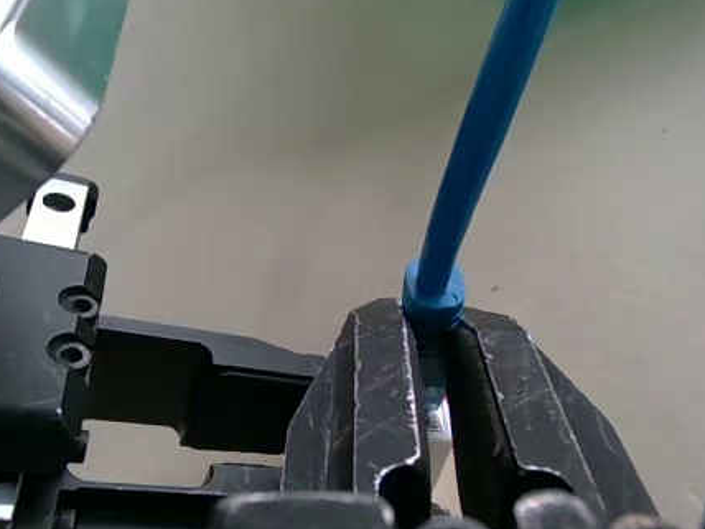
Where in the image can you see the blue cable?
(491, 114)

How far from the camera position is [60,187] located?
0.125 metres

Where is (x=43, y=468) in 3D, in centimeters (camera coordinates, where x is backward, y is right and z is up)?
(-9.0, -4.3, -2.9)

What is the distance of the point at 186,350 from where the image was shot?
0.119m

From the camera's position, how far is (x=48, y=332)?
0.096m

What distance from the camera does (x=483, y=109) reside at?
76mm

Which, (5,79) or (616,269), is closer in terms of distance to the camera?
(5,79)

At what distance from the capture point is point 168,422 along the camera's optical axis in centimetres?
12.6

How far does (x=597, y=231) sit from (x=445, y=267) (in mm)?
77

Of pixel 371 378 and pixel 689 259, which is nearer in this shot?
pixel 371 378

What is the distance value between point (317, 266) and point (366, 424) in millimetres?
128

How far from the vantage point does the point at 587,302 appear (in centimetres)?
14.1

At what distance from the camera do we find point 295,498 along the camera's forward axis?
0.054 metres

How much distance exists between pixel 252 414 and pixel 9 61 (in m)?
0.078

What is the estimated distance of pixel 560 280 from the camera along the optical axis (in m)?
0.147

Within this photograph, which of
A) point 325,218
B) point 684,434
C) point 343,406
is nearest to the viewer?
point 343,406

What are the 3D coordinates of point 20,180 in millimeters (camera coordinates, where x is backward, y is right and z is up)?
(-74, -37, 9)
